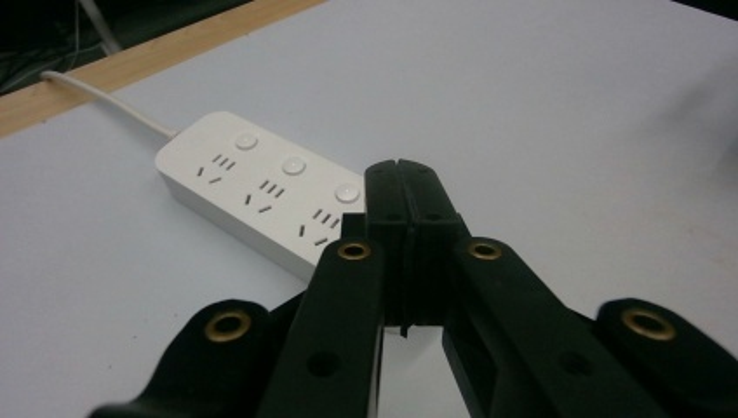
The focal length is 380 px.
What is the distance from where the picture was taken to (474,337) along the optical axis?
71 mm

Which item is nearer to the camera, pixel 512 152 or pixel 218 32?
pixel 512 152

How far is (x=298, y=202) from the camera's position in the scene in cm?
22.9

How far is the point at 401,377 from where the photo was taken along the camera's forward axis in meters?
0.201

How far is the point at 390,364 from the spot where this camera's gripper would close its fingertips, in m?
0.124

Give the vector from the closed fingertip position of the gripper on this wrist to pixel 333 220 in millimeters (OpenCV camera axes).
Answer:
(-31, 4, 110)

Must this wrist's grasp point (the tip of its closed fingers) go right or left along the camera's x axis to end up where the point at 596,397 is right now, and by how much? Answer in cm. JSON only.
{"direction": "right", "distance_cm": 1.8}

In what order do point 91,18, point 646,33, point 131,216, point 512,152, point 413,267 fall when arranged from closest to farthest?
point 413,267, point 131,216, point 512,152, point 646,33, point 91,18

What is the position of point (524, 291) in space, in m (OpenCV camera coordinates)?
(0.027, 0.014, 0.066)

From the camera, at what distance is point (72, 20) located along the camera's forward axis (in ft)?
4.482

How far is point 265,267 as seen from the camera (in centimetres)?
24.0

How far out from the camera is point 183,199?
25.9 cm

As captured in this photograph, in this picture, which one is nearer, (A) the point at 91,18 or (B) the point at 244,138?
(B) the point at 244,138

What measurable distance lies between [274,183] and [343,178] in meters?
0.044

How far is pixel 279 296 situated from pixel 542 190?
19.8 centimetres

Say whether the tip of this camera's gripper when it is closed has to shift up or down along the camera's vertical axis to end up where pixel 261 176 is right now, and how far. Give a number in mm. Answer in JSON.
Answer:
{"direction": "up", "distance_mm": 23}

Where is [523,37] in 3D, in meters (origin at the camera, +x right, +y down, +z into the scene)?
(0.162, -0.181, 0.396)

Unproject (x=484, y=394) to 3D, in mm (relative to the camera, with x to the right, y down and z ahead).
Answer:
(21, 33, 67)

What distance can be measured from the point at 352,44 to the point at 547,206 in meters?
0.253

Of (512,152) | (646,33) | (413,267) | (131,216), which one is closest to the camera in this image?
(413,267)

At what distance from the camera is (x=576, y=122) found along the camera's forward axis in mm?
318

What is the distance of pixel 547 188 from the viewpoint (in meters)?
0.276

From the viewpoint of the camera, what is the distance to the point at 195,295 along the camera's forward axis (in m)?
0.229

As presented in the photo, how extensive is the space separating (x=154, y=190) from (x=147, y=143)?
0.053 metres

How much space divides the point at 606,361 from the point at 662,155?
31.9cm

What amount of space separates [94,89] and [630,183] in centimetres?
44.1

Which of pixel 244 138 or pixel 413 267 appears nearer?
pixel 413 267
